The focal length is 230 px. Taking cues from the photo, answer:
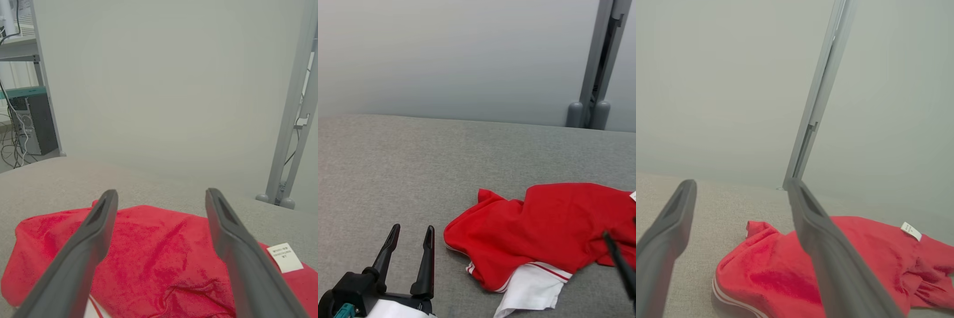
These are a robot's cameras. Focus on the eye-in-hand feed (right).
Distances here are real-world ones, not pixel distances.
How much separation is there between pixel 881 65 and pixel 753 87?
1.398 feet

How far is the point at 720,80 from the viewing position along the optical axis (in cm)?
65.4

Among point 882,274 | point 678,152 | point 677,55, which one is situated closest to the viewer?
point 882,274

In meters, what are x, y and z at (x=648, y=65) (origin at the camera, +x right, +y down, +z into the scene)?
(-0.397, -0.260, 0.569)

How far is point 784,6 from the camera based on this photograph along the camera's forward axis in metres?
0.661

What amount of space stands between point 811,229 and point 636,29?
71.4 cm

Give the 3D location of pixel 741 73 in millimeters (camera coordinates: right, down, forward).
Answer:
(-156, -254, 671)

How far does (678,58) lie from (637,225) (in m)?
0.502

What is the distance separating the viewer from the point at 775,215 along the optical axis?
405 millimetres

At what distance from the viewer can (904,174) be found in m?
0.993

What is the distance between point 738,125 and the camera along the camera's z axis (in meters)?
0.715

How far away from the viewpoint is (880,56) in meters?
0.811

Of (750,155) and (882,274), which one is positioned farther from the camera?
(750,155)

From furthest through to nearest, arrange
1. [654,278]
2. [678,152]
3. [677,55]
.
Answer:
[678,152] → [677,55] → [654,278]

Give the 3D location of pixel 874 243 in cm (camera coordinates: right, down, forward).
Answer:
(10.2, 11.1, 32.1)

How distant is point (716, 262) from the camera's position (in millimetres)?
261

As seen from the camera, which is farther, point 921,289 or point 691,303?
point 921,289

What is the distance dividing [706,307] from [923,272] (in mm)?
283

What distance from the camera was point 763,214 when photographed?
0.397 metres

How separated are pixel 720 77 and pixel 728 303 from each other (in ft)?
1.965

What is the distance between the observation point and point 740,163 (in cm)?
75.7

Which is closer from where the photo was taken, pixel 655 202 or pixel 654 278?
pixel 654 278

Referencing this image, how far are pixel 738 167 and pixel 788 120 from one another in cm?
22.8
